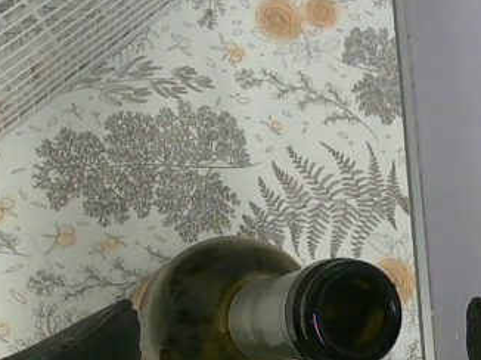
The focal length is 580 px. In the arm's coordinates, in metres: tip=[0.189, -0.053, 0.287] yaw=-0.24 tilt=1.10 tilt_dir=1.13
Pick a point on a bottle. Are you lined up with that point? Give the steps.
Bottle: at (236, 320)
Where the gripper would land, going straight down: (299, 314)
Offset right in the picture ≈ -0.005 m
Offset up in the picture ≈ 0.002 m
Picture right, in the arm's axes = (cos(yaw), sin(yaw)) = (cos(-0.24), sin(-0.24)) = (0.971, -0.238)
Picture up, in the arm's axes = (-sin(yaw), cos(yaw)) = (0.238, 0.971)
Move = offset right * picture right + offset up * picture up = -0.005 * (0.971, -0.238) + 0.002 * (0.238, 0.971) = (-0.004, 0.003) m
Goal = tip + move = (0.189, -0.053) + (-0.004, 0.003) = (0.185, -0.050) m
Length of the move = sqrt((-0.004)^2 + 0.003^2) = 0.005 m
Lined up (within 0.02 m)? 0.005 < 0.02, so yes
